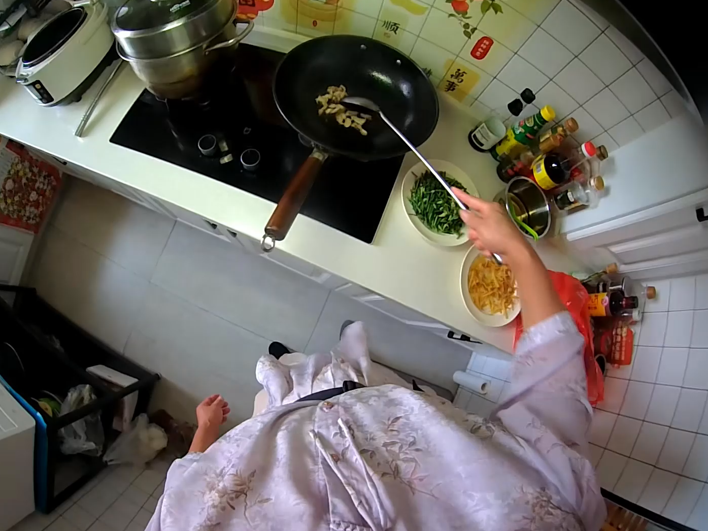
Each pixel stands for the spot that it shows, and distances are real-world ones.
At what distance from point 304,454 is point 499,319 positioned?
0.585 m

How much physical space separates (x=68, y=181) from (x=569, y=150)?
1984 mm

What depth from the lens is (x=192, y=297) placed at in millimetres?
1222

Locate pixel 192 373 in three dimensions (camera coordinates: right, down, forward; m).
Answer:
(-0.712, 0.487, 1.202)

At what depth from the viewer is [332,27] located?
0.603 m

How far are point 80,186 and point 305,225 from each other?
4.337 ft

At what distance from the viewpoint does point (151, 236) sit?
1192 millimetres

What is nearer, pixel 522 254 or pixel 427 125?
pixel 522 254

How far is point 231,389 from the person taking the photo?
1235 millimetres

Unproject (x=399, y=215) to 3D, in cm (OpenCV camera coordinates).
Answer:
(9.8, -10.6, 65.5)

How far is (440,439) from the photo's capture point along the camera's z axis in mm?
238

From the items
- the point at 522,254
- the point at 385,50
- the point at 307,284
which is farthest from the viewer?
the point at 307,284

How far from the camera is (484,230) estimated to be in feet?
1.320

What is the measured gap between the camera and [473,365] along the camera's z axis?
134.4 cm

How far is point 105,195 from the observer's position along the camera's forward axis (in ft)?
3.604

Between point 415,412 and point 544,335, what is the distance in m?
0.205

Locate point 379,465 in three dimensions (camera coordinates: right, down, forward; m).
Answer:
(0.027, 0.167, 0.224)

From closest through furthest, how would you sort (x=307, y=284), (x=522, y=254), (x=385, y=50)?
1. (x=522, y=254)
2. (x=385, y=50)
3. (x=307, y=284)

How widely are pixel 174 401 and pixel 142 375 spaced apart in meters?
0.192

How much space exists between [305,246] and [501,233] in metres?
0.401

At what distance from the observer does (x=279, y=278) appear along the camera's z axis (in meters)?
1.261
